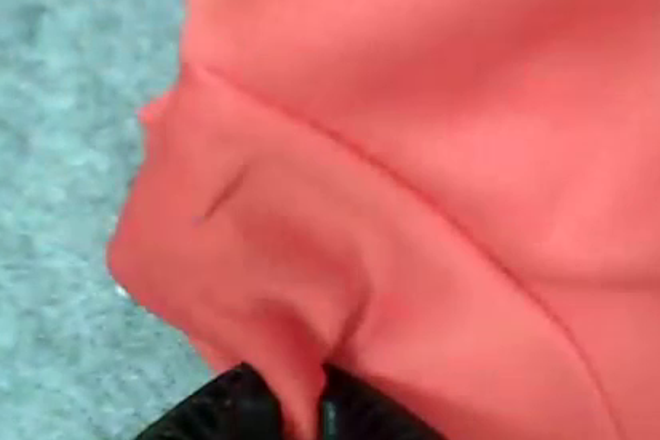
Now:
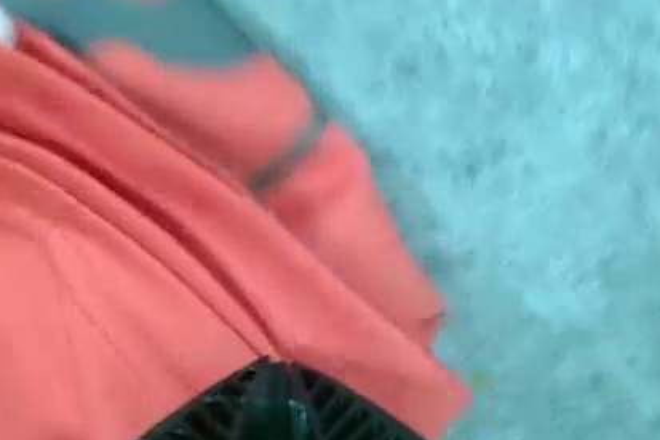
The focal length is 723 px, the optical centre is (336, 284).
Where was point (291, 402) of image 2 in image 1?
moved
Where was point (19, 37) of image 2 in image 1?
out of view
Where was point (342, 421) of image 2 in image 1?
on the gripper
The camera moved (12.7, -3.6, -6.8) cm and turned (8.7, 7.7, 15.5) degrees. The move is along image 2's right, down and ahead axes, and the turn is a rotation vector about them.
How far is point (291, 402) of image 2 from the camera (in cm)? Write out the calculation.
Same point in image 1: it moved, so can't triangulate
Depth by eye ~ 12.7 cm
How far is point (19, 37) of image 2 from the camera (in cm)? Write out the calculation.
Same point in image 1: out of view, so can't triangulate
Depth by eye ~ 13.1 cm
